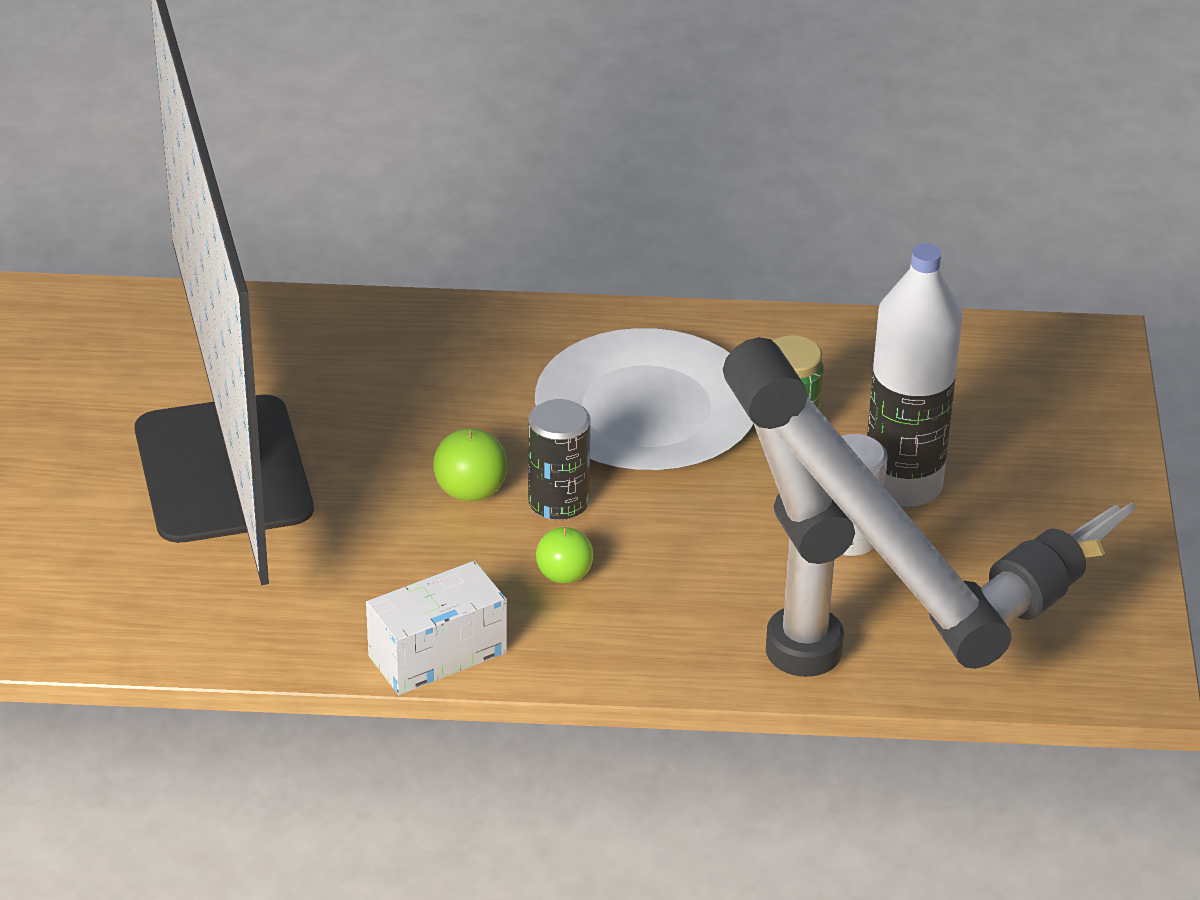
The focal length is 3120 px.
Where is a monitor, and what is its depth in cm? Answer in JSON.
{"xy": [220, 313], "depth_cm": 311.7}
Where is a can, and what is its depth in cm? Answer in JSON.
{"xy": [558, 459], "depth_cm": 330.3}
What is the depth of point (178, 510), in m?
3.352
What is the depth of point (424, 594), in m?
3.158
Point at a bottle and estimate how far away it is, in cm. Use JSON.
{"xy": [915, 378], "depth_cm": 327.6}
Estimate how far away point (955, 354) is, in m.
3.284
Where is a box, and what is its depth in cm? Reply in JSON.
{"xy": [436, 627], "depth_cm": 312.6}
